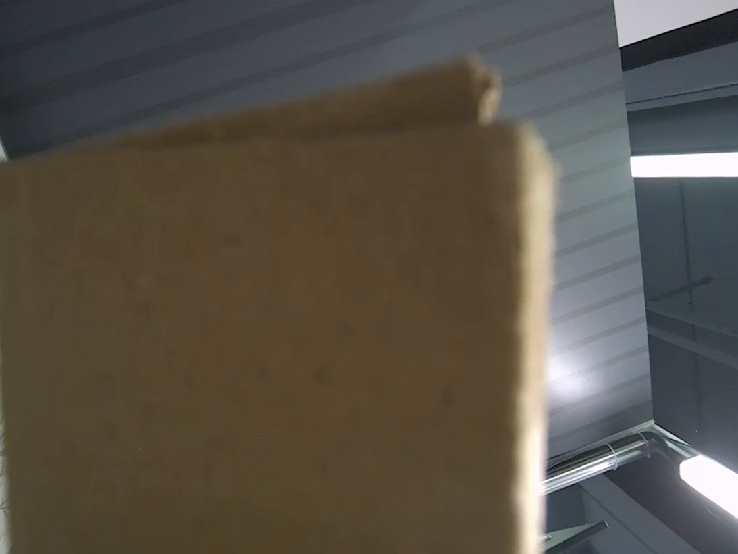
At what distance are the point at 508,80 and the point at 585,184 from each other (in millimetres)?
217

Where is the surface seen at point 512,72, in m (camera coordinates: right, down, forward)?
(0.218, -0.303, 0.771)

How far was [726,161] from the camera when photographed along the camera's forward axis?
1948mm

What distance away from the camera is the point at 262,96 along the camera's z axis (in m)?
0.66

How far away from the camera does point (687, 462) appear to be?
2.995ft

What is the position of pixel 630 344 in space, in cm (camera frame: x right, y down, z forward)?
(46.8, 11.5, 93.6)

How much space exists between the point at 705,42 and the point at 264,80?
98.94 inches

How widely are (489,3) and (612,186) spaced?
358mm

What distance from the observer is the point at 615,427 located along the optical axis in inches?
37.94

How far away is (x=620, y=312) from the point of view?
3.007 ft

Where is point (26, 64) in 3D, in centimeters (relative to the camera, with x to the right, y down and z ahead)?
(-47.6, -27.8, 55.9)

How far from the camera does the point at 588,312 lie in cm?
89.8

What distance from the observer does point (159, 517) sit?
0.188ft

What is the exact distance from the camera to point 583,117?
821 millimetres

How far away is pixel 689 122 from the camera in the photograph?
2651 mm

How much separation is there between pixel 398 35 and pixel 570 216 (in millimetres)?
410

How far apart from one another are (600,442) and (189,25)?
997 millimetres
